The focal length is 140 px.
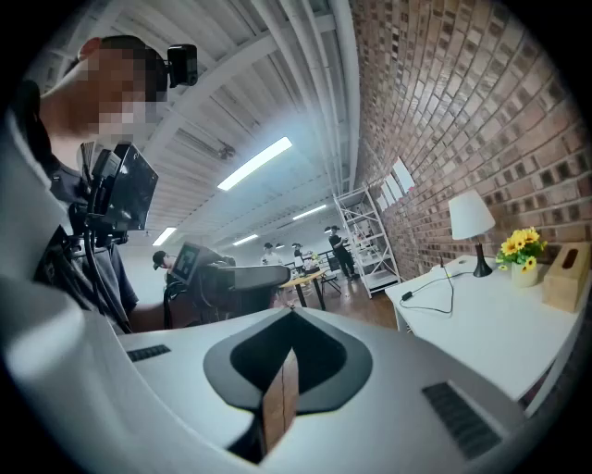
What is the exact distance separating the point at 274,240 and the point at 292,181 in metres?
2.217

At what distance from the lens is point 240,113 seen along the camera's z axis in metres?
1.366

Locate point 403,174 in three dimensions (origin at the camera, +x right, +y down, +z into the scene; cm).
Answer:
(98.0, -55.3, 101.5)

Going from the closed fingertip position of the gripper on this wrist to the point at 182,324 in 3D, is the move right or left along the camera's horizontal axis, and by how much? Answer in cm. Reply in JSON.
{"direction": "left", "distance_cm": 20.0}

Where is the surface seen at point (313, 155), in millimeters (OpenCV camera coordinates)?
(368, -1639, 2630)

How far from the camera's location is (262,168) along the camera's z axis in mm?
2557

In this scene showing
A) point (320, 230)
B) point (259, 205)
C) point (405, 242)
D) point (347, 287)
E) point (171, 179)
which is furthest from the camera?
point (320, 230)

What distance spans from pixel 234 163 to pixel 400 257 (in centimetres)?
310.5

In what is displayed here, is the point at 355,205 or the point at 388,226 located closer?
the point at 388,226

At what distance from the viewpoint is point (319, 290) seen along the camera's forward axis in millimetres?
2483

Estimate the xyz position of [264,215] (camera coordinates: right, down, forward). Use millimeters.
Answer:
(-930, -614, 4090)

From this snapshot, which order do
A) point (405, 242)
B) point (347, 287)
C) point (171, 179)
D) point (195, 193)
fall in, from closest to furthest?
point (405, 242) < point (171, 179) < point (195, 193) < point (347, 287)

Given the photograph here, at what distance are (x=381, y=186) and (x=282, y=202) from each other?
272.1cm

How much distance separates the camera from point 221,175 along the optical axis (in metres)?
2.348

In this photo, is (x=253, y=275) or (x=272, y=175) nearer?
(x=253, y=275)

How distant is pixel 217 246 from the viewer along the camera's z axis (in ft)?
16.154

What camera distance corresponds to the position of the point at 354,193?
2385 millimetres

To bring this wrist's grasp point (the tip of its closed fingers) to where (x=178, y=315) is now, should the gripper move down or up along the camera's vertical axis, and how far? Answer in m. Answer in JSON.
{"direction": "down", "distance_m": 0.088}

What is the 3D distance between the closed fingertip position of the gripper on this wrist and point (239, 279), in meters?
0.097

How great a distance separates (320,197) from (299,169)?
139.6 centimetres

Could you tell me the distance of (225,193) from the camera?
2.885 m

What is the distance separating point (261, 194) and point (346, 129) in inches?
96.41

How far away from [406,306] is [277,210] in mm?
3795

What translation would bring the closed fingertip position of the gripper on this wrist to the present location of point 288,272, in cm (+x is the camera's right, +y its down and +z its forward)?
(-0.3, 0.0, 8.9)

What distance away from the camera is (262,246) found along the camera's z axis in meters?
4.854

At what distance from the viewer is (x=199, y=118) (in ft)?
3.925

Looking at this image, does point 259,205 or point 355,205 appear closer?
point 355,205
